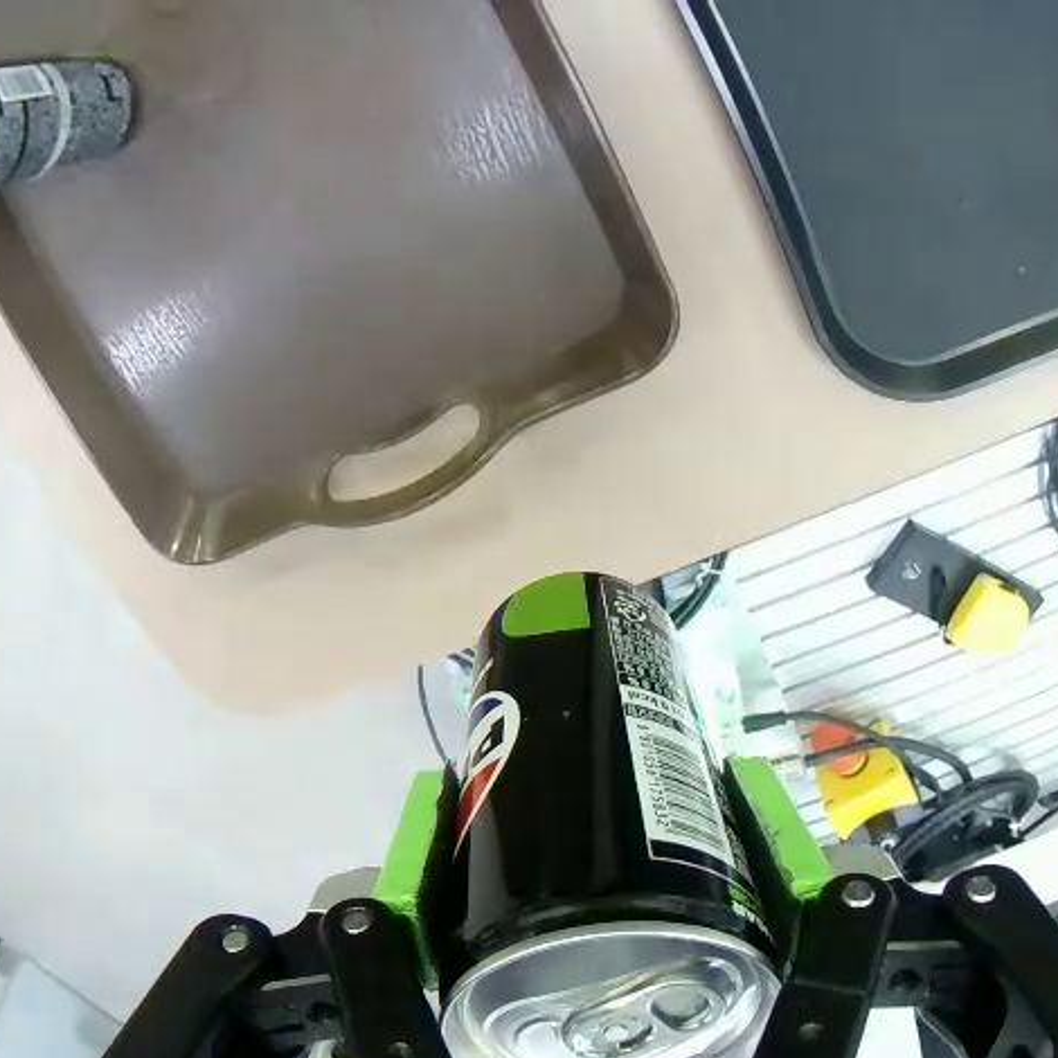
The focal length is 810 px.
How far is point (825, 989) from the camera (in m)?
0.080
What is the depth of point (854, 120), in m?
0.292
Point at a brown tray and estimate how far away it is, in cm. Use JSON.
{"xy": [363, 226], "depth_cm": 31.6}
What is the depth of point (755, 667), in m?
0.637
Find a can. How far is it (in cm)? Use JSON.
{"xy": [613, 946], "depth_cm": 9.2}
